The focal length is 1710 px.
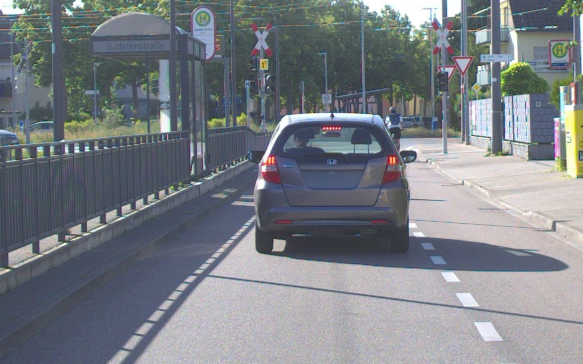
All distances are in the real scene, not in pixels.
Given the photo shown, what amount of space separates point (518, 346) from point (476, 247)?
8452mm

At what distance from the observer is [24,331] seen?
36.3ft

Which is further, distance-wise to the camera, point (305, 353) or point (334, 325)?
point (334, 325)

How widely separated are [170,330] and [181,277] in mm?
3961

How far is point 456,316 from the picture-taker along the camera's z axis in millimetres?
12656

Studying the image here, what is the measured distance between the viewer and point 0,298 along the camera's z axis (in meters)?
12.5

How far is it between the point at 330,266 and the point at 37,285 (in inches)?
158

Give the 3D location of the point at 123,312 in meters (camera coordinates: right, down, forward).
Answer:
(-1.27, 0.98, 13.04)

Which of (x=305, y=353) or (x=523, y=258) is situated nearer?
(x=305, y=353)

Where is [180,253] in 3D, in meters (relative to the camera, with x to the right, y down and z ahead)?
(-1.20, 0.77, 18.52)

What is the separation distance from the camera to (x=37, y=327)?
11324mm

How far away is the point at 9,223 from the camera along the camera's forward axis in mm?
13615

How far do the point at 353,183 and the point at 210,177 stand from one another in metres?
14.7

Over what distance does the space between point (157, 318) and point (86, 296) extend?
79 cm

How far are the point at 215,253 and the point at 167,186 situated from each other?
6017mm

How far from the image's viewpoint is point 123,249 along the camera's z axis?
58.5 ft

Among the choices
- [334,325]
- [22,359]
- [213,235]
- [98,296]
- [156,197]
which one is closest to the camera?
[22,359]

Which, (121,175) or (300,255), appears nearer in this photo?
(300,255)

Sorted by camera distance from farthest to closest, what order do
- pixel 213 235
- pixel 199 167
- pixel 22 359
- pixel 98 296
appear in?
pixel 199 167 → pixel 213 235 → pixel 98 296 → pixel 22 359

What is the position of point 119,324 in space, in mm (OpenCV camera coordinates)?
(-1227, 1013, 12308)

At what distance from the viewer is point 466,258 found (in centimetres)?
1800

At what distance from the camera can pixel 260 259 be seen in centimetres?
1789

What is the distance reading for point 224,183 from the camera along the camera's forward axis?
3308cm
